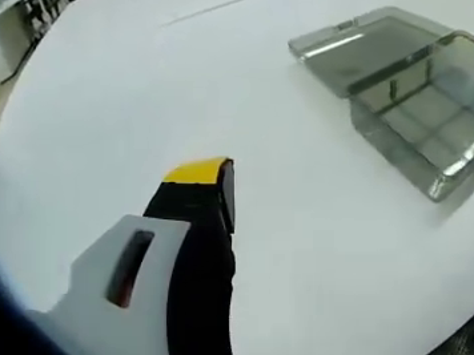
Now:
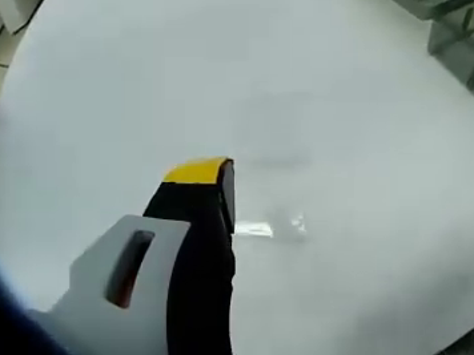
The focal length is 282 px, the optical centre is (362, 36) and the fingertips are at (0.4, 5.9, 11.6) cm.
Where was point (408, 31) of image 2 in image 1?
[336, 108]
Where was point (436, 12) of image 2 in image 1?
[350, 92]
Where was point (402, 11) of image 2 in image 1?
[326, 90]
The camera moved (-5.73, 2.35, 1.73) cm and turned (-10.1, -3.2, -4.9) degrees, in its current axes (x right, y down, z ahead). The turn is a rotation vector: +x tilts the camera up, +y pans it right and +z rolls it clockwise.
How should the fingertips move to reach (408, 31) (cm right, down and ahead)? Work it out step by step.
Same point in image 1: (336, 108)
Lens distortion: small
With the camera's turn undone = (336, 108) rotated by (10.1, 3.2, 4.9) degrees = (349, 55)
Shift in x = 349 - 408 = -59 px
Pixels from centre = 349 - 362 = -13 px
Depth = (focal length · move right - pixels from centre · move ahead) / shift = (282 · (-5.73) - (-13) · 1.73) / (-59) = (-1615.86 - (-22.49)) / (-59) = -1593.37 / (-59) = 27.0 cm
Right of the camera = (x - centre x) · depth / focal length = (408 - 362) · 27.0 / 282 = 4.4 cm
Down from the camera = (y - centre y) · depth / focal length = (31 - 36) · 27.0 / 282 = -0.5 cm
Offset = (right, down, depth) - fingertips = (4.4, -0.5, 27.0) - (0.4, 5.9, 11.6) = (4.0, -6.4, 15.4) cm
Would closing now pinch that exact spot? no
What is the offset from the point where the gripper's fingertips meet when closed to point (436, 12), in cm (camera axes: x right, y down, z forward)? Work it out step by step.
Same point in image 1: (350, 92)
Lens distortion: small
With the camera's turn undone = (350, 92) rotated by (10.1, 3.2, 4.9) degrees = (363, 41)
Shift in x = 363 - 436 = -73 px
Pixels from centre = 363 - 362 = 1 px
Depth = (focal length · move right - pixels from centre · move ahead) / shift = (282 · (-5.73) - 1 · 1.73) / (-73) = (-1615.86 - 1.73) / (-73) = -1617.59 / (-73) = 22.2 cm
Right of the camera = (x - centre x) · depth / focal length = (436 - 362) · 22.2 / 282 = 5.8 cm
Down from the camera = (y - centre y) · depth / focal length = (12 - 36) · 22.2 / 282 = -1.9 cm
Offset = (right, down, depth) - fingertips = (5.8, -1.9, 22.2) - (0.4, 5.9, 11.6) = (5.4, -7.8, 10.6) cm
Would closing now pinch that exact spot? no
